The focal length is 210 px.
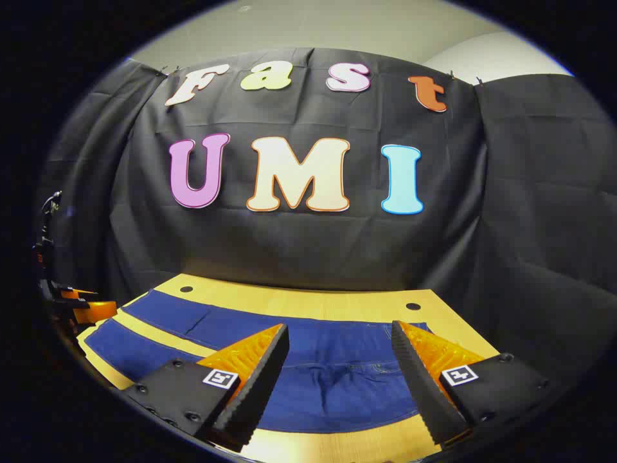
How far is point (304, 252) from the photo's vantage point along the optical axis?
0.77m

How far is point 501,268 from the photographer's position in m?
0.58

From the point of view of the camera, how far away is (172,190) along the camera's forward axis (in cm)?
73.3

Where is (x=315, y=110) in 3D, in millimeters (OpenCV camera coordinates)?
(8, -558, 705)

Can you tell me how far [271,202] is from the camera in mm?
746

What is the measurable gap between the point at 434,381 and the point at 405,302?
2.221ft

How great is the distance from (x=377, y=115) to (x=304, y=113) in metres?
0.30

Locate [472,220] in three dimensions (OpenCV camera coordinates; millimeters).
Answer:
(748, -63, 732)

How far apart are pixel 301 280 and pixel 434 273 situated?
0.58m

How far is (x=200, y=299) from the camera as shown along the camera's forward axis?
1.951 ft

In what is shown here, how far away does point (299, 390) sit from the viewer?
262mm

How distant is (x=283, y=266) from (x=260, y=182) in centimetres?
36.8

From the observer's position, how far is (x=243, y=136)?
0.72 meters

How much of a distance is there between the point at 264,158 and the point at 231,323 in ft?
2.09

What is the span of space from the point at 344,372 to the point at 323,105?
0.99m

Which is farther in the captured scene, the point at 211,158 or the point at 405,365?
the point at 211,158

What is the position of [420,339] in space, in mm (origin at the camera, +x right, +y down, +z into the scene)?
(68, 78, 99)

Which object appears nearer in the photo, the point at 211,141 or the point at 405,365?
the point at 405,365

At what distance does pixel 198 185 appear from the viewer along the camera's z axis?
737 mm

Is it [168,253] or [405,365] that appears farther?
[168,253]

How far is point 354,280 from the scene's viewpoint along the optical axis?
30.28 inches
